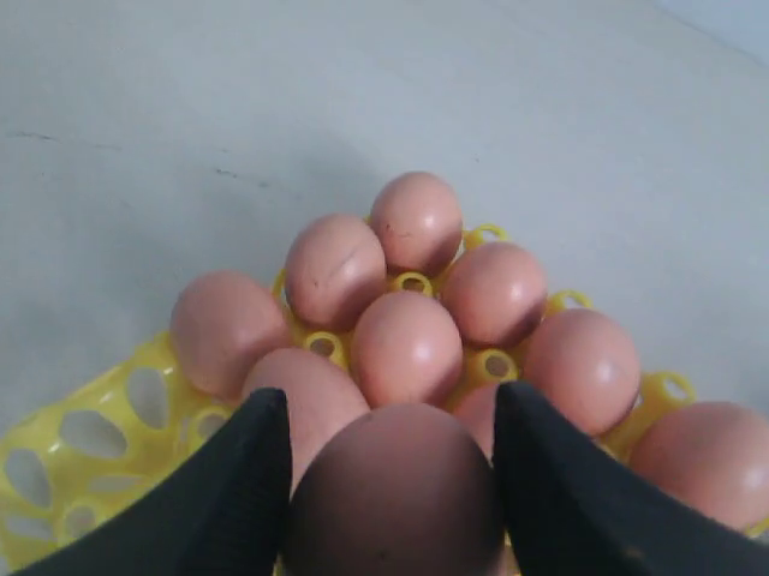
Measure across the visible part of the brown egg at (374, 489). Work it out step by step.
Real size ≈ 3.4 cm
Edges: (297, 489), (495, 489)
Size in pixels = 495 − 297 = 198 px
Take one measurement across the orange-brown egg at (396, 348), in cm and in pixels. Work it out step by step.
Real size ≈ 4.0 cm
Edges: (352, 350), (461, 346)
Size in pixels = √((461 − 352)² + (350 − 346)²) = 109 px
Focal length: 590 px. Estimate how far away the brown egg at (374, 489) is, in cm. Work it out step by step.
Depth = focal length × real size / size in pixels = 590 × 3.4 / 198 = 10.1 cm
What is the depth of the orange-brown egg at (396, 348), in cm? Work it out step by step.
Depth = focal length × real size / size in pixels = 590 × 4.0 / 109 = 21.7 cm
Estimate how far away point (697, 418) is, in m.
0.199
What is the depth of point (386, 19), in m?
0.440
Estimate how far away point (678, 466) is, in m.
0.196
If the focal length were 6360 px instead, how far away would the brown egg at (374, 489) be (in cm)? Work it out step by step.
Depth = focal length × real size / size in pixels = 6360 × 3.4 / 198 = 109.2 cm
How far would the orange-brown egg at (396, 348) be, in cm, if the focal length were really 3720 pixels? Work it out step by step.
Depth = focal length × real size / size in pixels = 3720 × 4.0 / 109 = 136.5 cm
